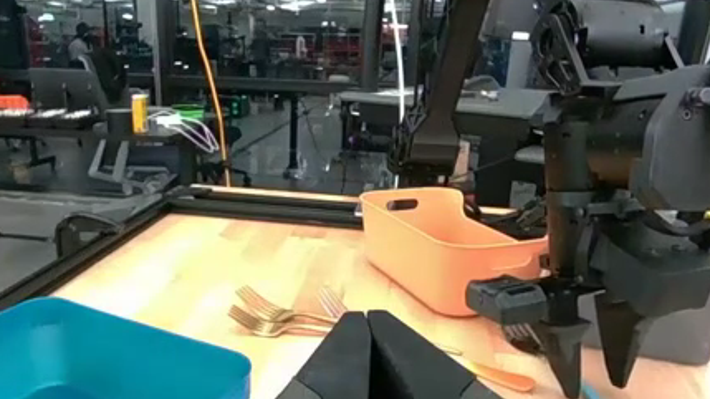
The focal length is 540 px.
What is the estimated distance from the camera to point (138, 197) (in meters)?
3.177

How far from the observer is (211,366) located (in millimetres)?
315

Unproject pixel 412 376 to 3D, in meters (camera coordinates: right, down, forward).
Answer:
(0.008, 0.025, 0.074)

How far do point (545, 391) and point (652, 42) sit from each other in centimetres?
25.9

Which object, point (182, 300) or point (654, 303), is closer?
point (654, 303)

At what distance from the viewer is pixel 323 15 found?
143.33 inches

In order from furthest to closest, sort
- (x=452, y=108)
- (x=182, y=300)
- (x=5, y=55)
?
(x=5, y=55) → (x=452, y=108) → (x=182, y=300)

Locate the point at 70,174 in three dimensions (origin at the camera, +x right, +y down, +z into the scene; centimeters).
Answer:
(-193.4, -17.0, 349.8)

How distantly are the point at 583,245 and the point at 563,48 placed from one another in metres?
0.132

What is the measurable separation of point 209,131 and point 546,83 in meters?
2.050

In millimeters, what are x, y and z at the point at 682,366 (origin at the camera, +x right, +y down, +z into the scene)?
(278, 143, 466)

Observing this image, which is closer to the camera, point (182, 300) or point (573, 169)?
point (573, 169)

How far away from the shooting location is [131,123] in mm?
1980

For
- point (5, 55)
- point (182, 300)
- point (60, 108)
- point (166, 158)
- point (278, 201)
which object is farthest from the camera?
point (5, 55)

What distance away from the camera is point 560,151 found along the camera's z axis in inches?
14.84

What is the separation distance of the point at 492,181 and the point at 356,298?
2.121 feet

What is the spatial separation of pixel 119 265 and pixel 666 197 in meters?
0.533

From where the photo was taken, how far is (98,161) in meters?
2.943

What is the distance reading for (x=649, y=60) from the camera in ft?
1.244

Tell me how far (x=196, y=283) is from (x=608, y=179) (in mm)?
404

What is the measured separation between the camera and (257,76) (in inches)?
145.67

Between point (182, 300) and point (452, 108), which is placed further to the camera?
point (452, 108)

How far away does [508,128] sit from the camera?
1077 millimetres
